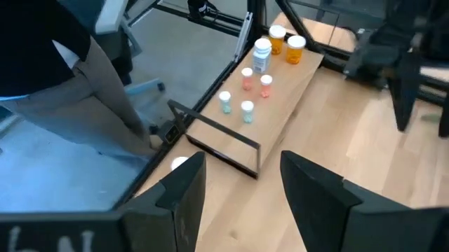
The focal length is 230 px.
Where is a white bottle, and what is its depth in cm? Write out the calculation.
Position in the image: (262, 45)
Edges: (260, 73), (263, 38)
Apparent size = √((263 - 260)² + (73 - 38)²) = 35 px
Real size ≈ 9.3 cm
Depth = focal length · real size / apparent size = 230 · 9.3 / 35 = 61.1 cm
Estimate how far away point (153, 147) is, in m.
1.39
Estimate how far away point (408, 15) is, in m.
0.26
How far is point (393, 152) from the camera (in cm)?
52.4
